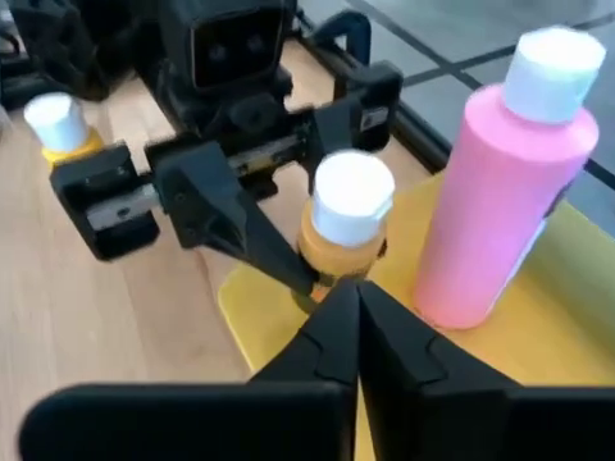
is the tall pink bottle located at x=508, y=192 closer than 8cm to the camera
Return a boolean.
False
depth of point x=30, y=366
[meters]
Approximately 0.242m
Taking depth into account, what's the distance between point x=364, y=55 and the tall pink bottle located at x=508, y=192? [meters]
Approximately 0.339m
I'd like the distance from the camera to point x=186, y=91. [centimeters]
Approximately 19.7cm
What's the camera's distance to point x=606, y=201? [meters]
Approximately 1.453m
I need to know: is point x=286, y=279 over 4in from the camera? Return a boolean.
True
